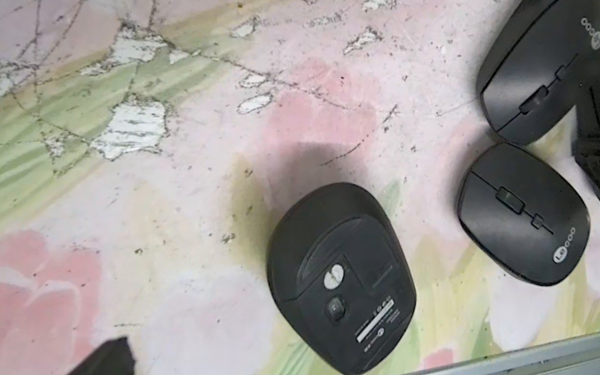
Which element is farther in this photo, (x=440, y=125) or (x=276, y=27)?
(x=440, y=125)

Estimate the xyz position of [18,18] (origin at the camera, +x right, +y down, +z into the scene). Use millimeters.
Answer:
(-97, -57, 185)

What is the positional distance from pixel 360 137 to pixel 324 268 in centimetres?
6.3

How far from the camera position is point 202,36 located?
0.205 meters

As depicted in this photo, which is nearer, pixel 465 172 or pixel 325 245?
pixel 325 245

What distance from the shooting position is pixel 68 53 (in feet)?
0.634

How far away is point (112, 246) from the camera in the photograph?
222 mm

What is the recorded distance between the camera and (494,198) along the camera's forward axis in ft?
0.848

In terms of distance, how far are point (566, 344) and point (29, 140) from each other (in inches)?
13.23

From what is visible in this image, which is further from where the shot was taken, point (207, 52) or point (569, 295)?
point (569, 295)

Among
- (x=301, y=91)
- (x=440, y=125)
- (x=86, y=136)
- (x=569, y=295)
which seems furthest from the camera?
(x=569, y=295)

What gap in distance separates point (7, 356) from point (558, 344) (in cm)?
31.0

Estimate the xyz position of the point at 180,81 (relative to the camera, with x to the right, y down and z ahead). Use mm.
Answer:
(-48, -41, 209)

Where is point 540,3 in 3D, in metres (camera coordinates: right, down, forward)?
(0.124, -0.088, 0.232)

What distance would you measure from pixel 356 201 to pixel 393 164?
4.5 centimetres

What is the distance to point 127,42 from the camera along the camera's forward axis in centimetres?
19.8

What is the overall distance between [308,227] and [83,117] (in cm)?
9.5

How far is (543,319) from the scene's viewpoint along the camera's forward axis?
1.083 feet

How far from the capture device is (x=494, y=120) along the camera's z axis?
0.821 ft

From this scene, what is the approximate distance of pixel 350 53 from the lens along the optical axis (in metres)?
0.228

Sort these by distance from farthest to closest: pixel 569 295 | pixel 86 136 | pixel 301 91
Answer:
pixel 569 295 > pixel 301 91 > pixel 86 136

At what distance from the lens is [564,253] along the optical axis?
273mm

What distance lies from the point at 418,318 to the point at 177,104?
173 mm
